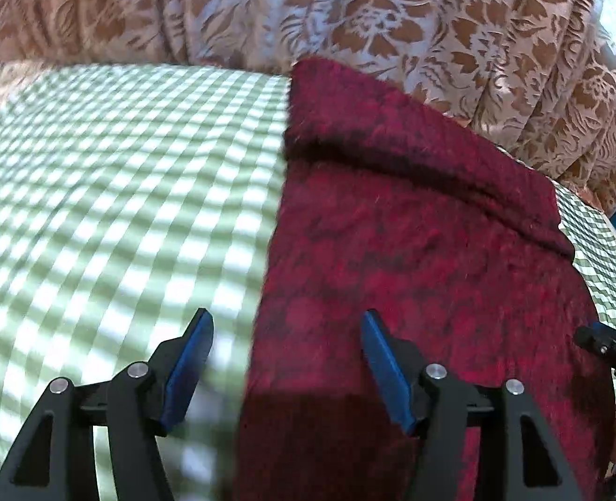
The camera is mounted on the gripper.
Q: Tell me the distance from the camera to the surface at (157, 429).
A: 58 millimeters
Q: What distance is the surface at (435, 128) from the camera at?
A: 268 millimeters
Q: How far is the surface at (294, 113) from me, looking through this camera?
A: 248 millimeters
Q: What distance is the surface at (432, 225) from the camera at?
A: 209 millimeters
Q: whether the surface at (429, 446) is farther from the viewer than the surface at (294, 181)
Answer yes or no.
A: no
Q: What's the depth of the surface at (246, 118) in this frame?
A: 282 millimeters
